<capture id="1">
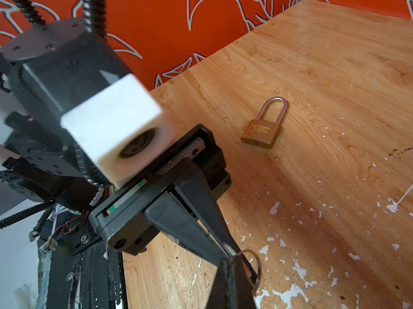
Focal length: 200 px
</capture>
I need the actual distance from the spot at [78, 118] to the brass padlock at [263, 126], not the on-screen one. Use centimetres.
31.4
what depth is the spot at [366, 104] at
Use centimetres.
30.9
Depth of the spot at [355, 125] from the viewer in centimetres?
29.6
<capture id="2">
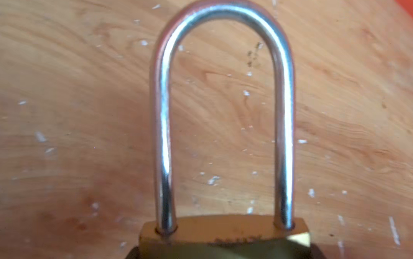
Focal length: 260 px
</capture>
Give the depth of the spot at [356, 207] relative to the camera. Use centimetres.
25.7
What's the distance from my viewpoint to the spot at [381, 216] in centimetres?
27.6
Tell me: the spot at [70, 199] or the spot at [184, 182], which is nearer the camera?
spot at [70, 199]
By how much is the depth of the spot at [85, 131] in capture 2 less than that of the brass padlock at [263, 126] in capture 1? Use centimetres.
20.3
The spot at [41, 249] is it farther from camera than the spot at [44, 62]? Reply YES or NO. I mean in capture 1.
YES.
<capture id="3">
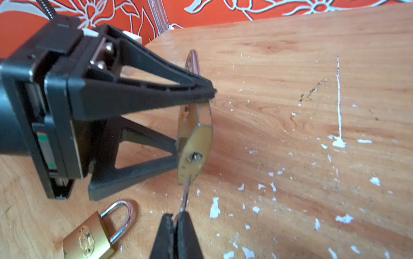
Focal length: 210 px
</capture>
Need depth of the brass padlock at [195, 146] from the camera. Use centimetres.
12.7
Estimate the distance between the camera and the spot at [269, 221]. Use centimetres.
19.9
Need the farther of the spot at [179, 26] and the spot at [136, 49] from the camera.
spot at [179, 26]
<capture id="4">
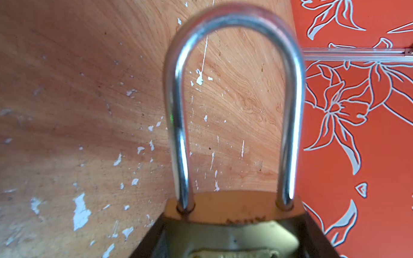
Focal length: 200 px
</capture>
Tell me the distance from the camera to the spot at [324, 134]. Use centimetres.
69.0
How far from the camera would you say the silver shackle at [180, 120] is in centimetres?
7.2
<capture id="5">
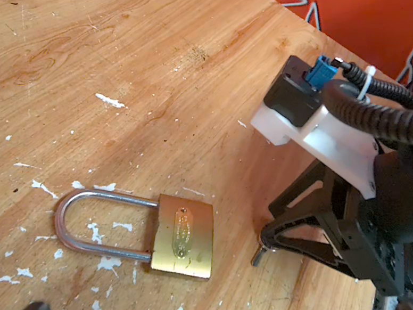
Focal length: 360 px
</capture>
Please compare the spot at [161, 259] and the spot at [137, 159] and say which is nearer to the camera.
spot at [161, 259]
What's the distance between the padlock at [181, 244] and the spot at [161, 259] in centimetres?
1.9
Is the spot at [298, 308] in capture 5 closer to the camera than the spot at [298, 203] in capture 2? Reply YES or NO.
NO.
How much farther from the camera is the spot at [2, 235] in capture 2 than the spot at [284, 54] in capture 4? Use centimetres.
6.3
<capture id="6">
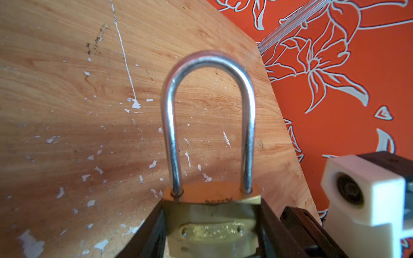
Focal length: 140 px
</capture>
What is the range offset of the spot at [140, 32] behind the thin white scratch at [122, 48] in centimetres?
3.1
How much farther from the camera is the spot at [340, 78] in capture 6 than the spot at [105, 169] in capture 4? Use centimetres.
37.2
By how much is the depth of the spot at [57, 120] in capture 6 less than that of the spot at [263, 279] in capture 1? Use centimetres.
9.5
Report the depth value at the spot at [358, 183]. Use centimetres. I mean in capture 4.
61.5
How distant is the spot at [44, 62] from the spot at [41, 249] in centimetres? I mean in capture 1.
35.8
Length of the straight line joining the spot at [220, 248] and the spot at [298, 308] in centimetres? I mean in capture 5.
7.5
